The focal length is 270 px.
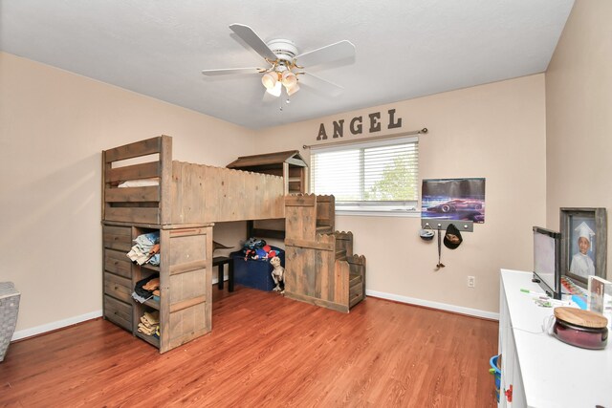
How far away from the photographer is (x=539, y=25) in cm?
193

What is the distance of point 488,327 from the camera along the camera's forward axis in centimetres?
273

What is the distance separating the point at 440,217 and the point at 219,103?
10.0 feet

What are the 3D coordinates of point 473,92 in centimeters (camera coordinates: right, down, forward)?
(184, -122, 297)

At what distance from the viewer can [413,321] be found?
9.44ft

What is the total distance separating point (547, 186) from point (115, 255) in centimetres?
431

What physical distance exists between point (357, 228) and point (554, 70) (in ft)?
8.19

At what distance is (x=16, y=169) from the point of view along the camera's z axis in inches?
94.7

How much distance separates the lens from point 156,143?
89.5 inches

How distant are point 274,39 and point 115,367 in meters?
2.75

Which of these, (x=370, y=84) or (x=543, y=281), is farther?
(x=370, y=84)

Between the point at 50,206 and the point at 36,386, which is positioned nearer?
the point at 36,386

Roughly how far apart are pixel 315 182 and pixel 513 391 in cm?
338

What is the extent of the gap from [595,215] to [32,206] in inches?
161

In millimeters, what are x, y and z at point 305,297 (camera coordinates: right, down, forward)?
(-6, 1173, 3400)

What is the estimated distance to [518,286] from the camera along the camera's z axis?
164 centimetres

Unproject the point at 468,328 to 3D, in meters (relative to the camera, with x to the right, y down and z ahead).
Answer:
(1.62, 1.24, 2.71)

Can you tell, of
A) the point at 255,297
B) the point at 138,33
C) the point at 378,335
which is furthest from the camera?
the point at 255,297

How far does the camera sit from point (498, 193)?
286 centimetres

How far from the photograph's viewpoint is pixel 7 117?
2357 millimetres

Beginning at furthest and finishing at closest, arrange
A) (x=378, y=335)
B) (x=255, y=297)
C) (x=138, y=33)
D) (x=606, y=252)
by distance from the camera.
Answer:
1. (x=255, y=297)
2. (x=378, y=335)
3. (x=138, y=33)
4. (x=606, y=252)

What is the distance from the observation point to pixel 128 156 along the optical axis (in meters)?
2.57

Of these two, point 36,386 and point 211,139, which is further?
point 211,139
